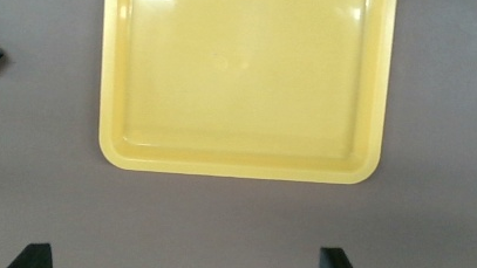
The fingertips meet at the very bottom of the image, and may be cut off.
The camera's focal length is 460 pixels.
Prompt: How far from the camera would you say the yellow tray located at (x=249, y=61) is? (Unit: inches)
Response: 21.8 inches.

Prompt: Relative to the gripper's current aim, how far over and up or down is the yellow tray located at (x=249, y=61)? (Unit: inches)
Response: 2.0 inches right, 2.0 inches up.

